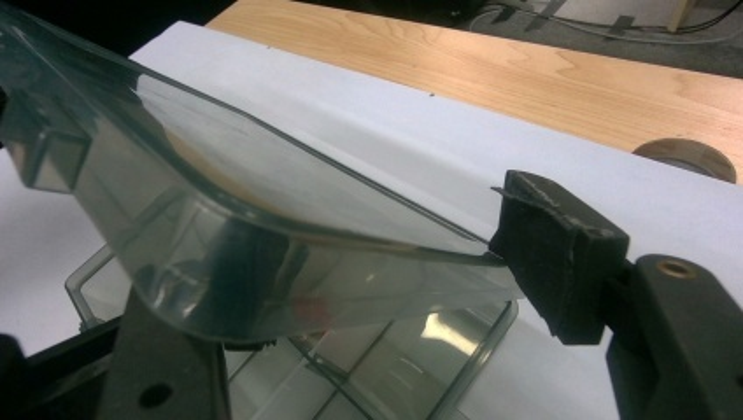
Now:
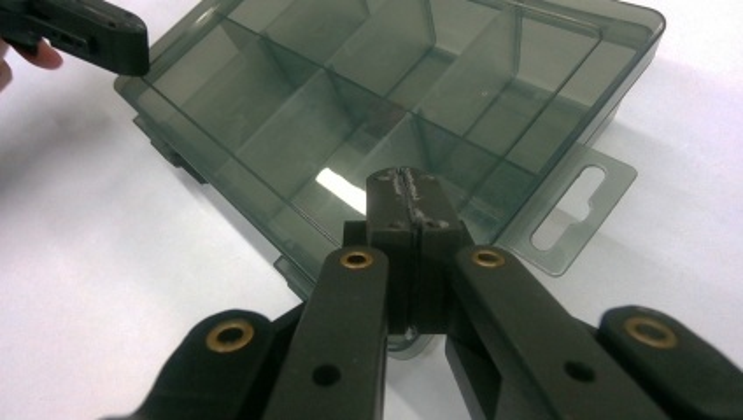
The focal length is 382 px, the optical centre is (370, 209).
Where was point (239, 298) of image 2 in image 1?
out of view
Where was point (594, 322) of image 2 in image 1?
out of view
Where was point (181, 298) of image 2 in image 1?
out of view
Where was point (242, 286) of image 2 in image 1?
out of view
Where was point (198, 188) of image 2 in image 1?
hidden
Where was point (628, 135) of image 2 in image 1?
[522, 343]
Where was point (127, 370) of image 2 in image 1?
out of view
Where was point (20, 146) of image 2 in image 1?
out of view
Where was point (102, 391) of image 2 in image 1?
out of view
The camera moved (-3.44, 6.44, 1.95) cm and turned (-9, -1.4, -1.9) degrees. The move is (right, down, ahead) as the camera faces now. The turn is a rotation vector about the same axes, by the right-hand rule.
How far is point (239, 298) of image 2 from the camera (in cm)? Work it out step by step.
Match in image 1: out of view, so can't triangulate
Depth ≈ 16.7 cm
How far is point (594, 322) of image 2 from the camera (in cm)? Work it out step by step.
Match in image 1: out of view, so can't triangulate
Depth ≈ 12.6 cm
